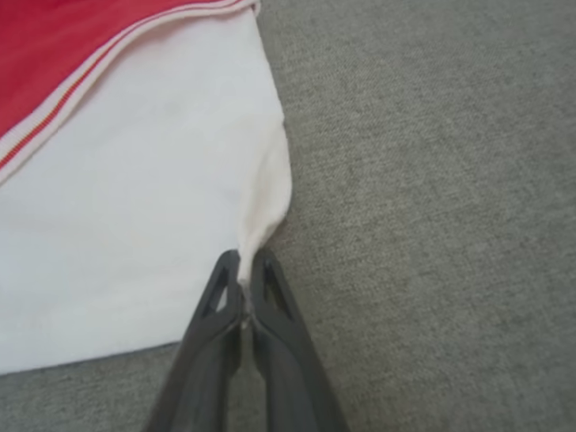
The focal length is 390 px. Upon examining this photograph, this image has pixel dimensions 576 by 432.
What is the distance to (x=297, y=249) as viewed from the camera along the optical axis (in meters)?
0.10

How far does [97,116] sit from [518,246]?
0.428ft

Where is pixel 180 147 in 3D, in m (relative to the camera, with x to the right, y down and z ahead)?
(-0.034, -0.021, 0.120)

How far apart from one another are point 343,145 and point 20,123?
11.1 centimetres

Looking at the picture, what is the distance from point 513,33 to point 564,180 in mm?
60

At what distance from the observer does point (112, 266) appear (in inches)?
4.17

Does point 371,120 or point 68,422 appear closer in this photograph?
point 68,422

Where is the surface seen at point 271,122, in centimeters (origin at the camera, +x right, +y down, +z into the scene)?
(-0.5, -2.9, 12.0)

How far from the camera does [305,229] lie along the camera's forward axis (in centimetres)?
10.6

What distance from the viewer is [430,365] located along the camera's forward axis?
0.09m

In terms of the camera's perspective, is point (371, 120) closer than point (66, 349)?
No

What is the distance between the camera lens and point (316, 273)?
10.0 cm

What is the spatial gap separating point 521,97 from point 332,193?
6.4 centimetres

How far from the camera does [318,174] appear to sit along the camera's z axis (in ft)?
0.37

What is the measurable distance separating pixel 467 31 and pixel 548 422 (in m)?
0.12

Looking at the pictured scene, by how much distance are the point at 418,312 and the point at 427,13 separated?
0.366 ft

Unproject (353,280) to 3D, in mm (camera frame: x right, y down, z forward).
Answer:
(16, 16, 98)

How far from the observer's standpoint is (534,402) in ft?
0.28

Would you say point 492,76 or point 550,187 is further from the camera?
point 492,76

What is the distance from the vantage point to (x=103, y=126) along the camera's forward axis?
126 mm

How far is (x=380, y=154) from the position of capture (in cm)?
11.5
